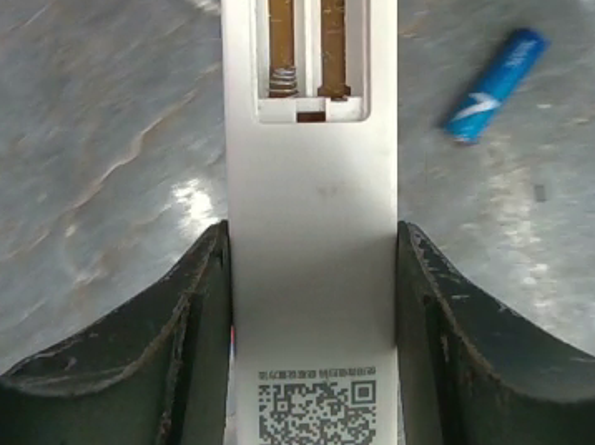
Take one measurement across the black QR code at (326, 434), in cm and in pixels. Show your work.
Physical size ≈ 2.5 cm
Opposite edges: (259, 437), (374, 433)
Size in the image = √((374 - 259)² + (437 - 433)²) = 115 px
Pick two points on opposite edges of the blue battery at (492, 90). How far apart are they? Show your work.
Physical size ≈ 4.3 cm
Opposite edges: (456, 140), (535, 31)
Size in the image = √((535 - 456)² + (140 - 31)²) = 135 px
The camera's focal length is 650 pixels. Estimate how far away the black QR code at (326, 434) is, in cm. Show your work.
Distance = focal length · physical size / size in the image = 650 · 2.5 / 115 = 14.1 cm
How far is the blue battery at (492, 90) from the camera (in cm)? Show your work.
Distance = focal length · physical size / size in the image = 650 · 4.3 / 135 = 20.7 cm
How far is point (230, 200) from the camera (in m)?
0.13
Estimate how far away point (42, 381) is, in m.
0.07
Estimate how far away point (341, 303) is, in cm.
13.6
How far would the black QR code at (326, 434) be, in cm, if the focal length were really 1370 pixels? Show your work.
Distance = focal length · physical size / size in the image = 1370 · 2.5 / 115 = 29.8 cm
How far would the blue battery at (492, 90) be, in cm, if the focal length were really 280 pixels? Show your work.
Distance = focal length · physical size / size in the image = 280 · 4.3 / 135 = 8.9 cm
